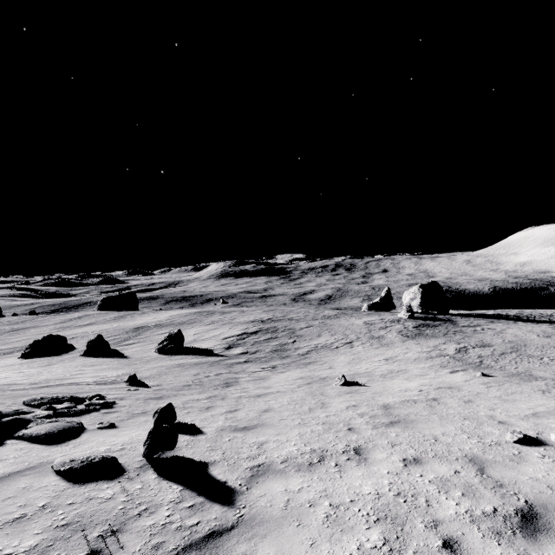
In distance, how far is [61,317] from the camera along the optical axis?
74688 millimetres

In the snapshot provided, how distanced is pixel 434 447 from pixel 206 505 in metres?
4.86

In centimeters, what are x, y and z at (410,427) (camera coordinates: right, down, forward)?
(358, 403, 747)

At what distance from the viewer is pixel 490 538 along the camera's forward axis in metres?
3.33

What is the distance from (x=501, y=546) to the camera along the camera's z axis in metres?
3.19

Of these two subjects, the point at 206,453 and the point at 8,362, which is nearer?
the point at 206,453

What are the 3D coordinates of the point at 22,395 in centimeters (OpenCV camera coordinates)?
(-1074, 500, 1171)

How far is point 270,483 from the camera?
188 inches

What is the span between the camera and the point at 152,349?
2930 cm

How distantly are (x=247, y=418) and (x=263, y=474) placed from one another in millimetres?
3648

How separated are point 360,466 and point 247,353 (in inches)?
811

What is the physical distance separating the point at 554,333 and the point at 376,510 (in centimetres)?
3329

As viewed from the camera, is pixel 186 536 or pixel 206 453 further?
pixel 206 453

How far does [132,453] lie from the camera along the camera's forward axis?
5758 mm

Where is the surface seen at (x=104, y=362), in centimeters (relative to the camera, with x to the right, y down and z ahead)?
(-1492, 729, 2394)

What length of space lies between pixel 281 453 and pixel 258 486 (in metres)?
1.37

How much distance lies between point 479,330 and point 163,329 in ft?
136

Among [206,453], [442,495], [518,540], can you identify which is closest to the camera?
[518,540]

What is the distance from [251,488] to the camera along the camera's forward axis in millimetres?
4621

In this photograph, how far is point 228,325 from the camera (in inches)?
1641

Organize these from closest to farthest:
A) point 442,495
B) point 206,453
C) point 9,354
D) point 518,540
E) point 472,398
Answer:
point 518,540 < point 442,495 < point 206,453 < point 472,398 < point 9,354

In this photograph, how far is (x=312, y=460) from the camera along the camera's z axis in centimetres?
563

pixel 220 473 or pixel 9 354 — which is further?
pixel 9 354
